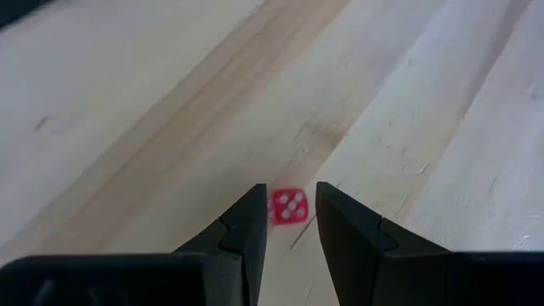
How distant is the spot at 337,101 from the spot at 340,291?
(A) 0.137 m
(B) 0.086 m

B

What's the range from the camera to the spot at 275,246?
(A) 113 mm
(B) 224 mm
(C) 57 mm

A

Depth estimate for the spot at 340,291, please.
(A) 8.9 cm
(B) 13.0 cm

A

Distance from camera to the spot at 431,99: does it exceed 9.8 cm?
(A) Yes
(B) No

A

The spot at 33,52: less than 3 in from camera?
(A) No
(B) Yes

A

